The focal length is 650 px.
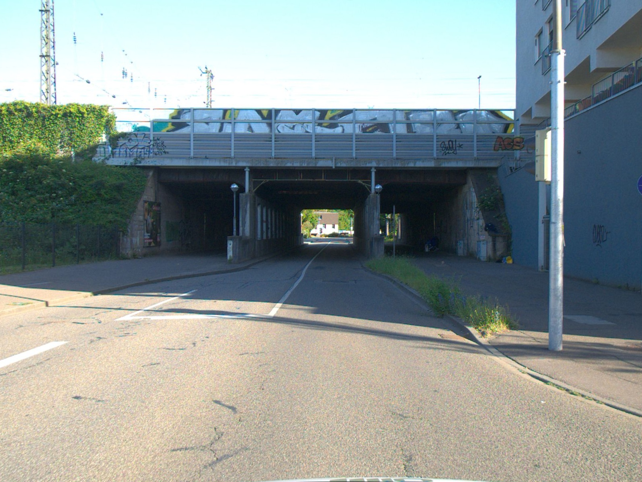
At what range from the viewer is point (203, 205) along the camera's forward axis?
55.5 metres

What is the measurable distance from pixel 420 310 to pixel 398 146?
26.8 metres

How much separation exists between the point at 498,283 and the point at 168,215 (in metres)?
28.7

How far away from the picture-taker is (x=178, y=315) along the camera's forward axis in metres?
13.2

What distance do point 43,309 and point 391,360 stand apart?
10472mm

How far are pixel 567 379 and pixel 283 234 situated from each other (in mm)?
53274

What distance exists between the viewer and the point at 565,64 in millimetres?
9351

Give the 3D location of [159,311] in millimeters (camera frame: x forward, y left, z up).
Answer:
(13945, 3423, -1434)

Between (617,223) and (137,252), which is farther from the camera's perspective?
(137,252)

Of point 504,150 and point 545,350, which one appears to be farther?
point 504,150

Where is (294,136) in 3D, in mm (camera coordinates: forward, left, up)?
(40173, 1613, 6161)

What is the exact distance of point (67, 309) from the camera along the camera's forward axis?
1513 cm

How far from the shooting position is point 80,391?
672 centimetres

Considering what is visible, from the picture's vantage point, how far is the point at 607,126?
20260 millimetres

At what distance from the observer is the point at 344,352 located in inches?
355

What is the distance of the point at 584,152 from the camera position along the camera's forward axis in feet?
73.0

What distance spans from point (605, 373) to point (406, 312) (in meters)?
6.48

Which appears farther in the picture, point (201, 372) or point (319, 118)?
point (319, 118)

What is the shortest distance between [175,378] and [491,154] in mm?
35326

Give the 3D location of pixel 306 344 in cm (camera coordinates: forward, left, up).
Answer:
(965, 21, -146)

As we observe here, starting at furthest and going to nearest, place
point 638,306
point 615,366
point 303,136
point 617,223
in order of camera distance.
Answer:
point 303,136, point 617,223, point 638,306, point 615,366

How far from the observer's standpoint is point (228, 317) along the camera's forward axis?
41.5 ft

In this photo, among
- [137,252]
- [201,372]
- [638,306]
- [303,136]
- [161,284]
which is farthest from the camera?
[303,136]
